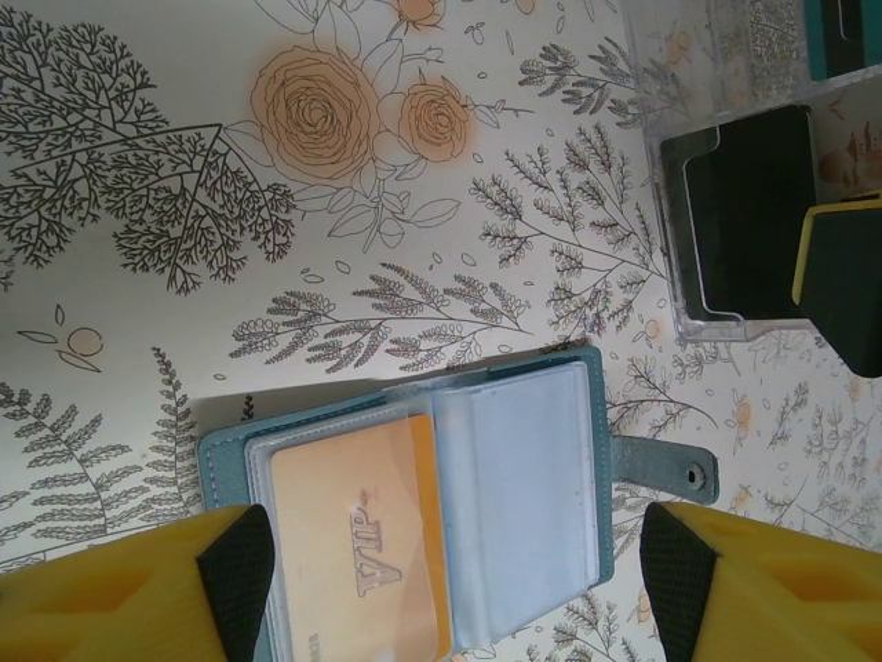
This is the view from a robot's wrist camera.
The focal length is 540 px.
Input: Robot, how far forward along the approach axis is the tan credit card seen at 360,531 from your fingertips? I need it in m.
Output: 0.050 m
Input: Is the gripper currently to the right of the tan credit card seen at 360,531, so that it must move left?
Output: Yes
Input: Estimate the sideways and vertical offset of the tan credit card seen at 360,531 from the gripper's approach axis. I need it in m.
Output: Left 0.028 m, down 0.054 m
